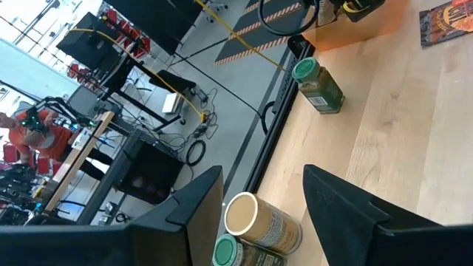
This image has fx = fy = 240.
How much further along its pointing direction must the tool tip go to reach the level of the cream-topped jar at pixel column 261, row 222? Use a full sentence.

Moving straight along its axis, the tool tip reaches the level of the cream-topped jar at pixel column 261, row 222 after 14.8 cm.

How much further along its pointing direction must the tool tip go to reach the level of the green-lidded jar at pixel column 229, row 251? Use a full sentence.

Moving straight along its axis, the tool tip reaches the level of the green-lidded jar at pixel column 229, row 251 after 13.6 cm.

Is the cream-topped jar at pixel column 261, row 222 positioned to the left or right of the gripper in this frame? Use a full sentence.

The side of the gripper that the cream-topped jar at pixel column 261, row 222 is on is the right.

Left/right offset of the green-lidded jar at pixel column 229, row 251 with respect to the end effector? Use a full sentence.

The lateral shift required before the jaws line up with the green-lidded jar at pixel column 229, row 251 is 2.2 cm left.

